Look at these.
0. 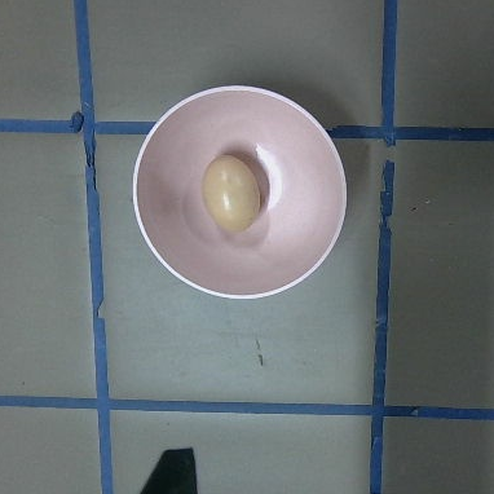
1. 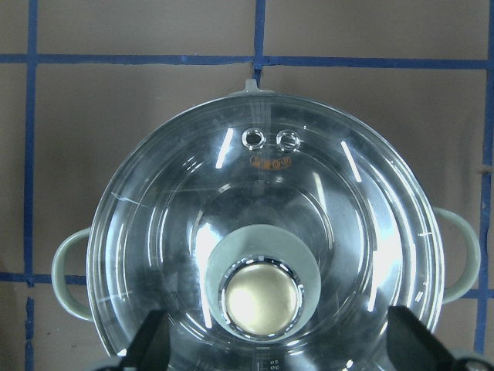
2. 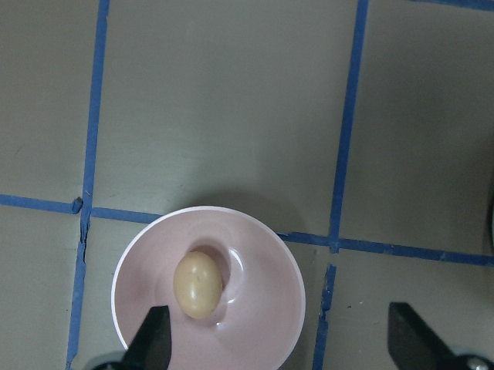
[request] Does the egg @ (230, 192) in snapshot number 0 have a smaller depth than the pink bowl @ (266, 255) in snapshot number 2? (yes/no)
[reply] No
